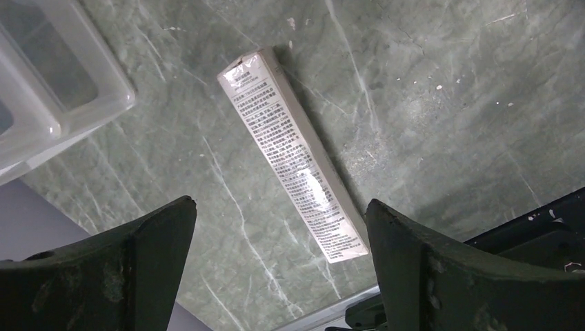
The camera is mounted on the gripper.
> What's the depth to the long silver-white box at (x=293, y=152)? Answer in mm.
194 mm
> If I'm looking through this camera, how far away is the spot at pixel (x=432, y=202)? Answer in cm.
23 cm
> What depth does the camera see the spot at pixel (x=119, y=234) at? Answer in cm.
9 cm
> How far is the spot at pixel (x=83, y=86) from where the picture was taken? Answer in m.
0.20 m
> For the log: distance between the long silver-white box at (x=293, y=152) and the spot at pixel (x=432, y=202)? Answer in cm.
12 cm
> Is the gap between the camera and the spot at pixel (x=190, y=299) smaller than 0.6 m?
Yep
